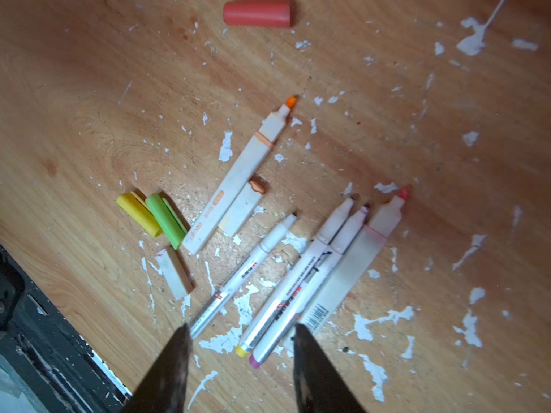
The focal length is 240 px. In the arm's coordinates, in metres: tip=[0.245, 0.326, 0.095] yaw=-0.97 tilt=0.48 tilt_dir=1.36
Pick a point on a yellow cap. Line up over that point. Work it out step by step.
Yellow cap: pixel (132, 203)
Spot straight below the gripper: (278, 263)
Offset right in the image ~ -0.113 m
Offset up in the image ~ 0.035 m
Image right, in the arm's axes = (cos(yaw), sin(yaw)) = (cos(-0.97), sin(-0.97)) = (0.565, -0.825)
Image up, in the arm's axes = (-sin(yaw), cos(yaw)) = (0.825, 0.565)
Move = offset right * image right + offset up * image up = -0.113 * (0.565, -0.825) + 0.035 * (0.825, 0.565) = (-0.035, 0.113) m
Goal = tip + move = (0.245, 0.326) + (-0.035, 0.113) = (0.210, 0.439) m
Distance to move = sqrt((-0.035)**2 + 0.113**2) = 0.118 m
Lined up to begin with (within 0.02 m)? 0.118 >= 0.02, so no
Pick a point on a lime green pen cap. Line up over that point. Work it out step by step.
Lime green pen cap: pixel (159, 205)
Spot straight below the gripper: (278, 263)
Offset right in the image ~ -0.089 m
Offset up in the image ~ 0.035 m
Image right, in the arm's axes = (cos(yaw), sin(yaw)) = (cos(-0.97), sin(-0.97)) = (0.565, -0.825)
Image up, in the arm's axes = (-sin(yaw), cos(yaw)) = (0.825, 0.565)
Move = offset right * image right + offset up * image up = -0.089 * (0.565, -0.825) + 0.035 * (0.825, 0.565) = (-0.021, 0.093) m
Goal = tip + move = (0.245, 0.326) + (-0.021, 0.093) = (0.224, 0.419) m
Distance to move = sqrt((-0.021)**2 + 0.093**2) = 0.095 m
Lined up to begin with (within 0.02 m)? 0.095 >= 0.02, so no
